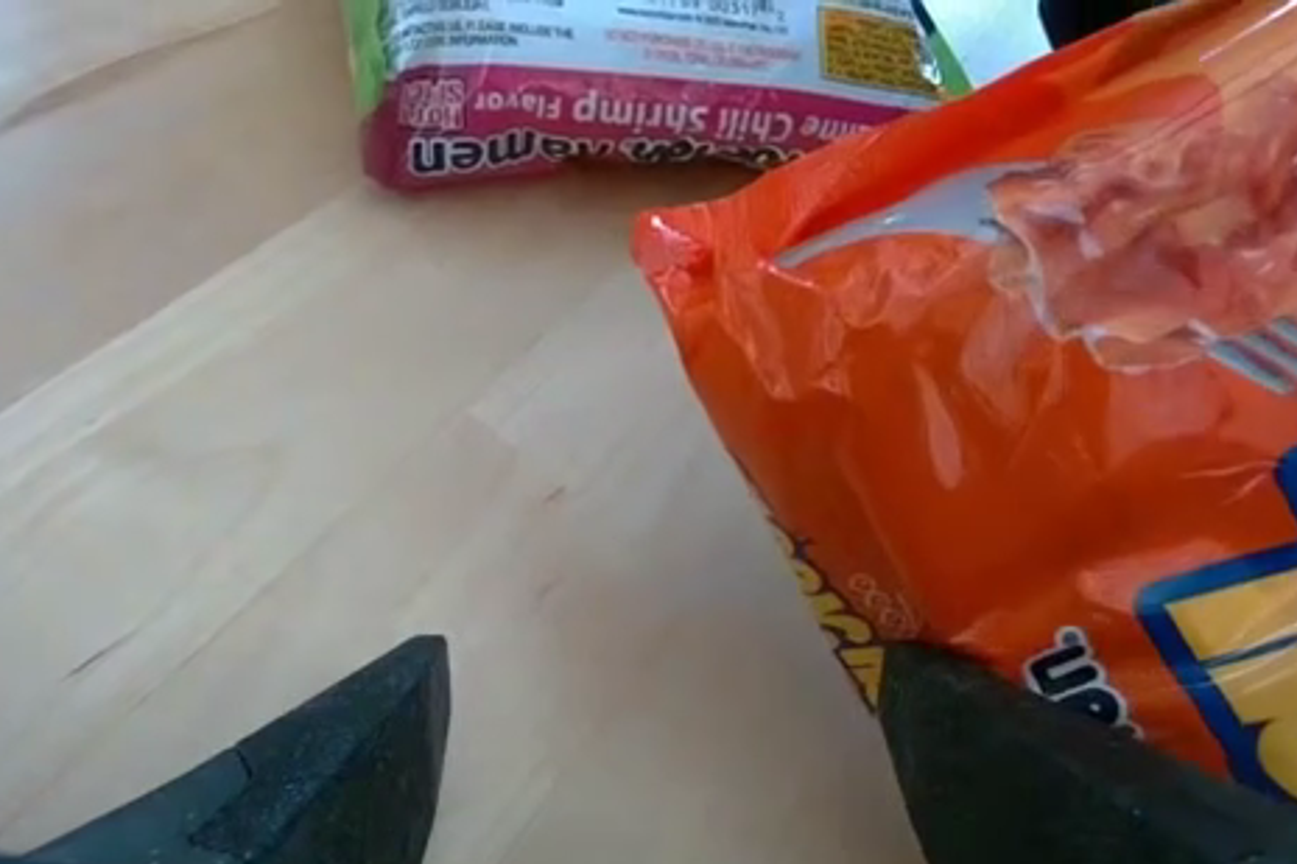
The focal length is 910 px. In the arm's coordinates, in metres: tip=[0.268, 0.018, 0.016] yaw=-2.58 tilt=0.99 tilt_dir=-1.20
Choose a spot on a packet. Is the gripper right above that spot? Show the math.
Packet: at (507, 85)
Spot straight below the gripper: (603, 743)
Error right in the picture ≈ -0.026 m
Error up in the picture ≈ 0.109 m
Picture right, in the arm's axes = (cos(yaw), sin(yaw)) = (cos(-2.58), sin(-2.58)) = (-0.846, -0.533)
Picture up, in the arm's axes = (-sin(yaw), cos(yaw)) = (0.533, -0.846)
Move = error right * picture right + error up * picture up = -0.026 * (-0.846, -0.533) + 0.109 * (0.533, -0.846) = (0.080, -0.078) m
New position = tip + move = (0.268, 0.018) + (0.080, -0.078) = (0.348, -0.060) m
Distance to move = sqrt(0.080^2 + (-0.078)^2) = 0.112 m
Lined up (within 0.02 m)? 0.112 >= 0.02, so no
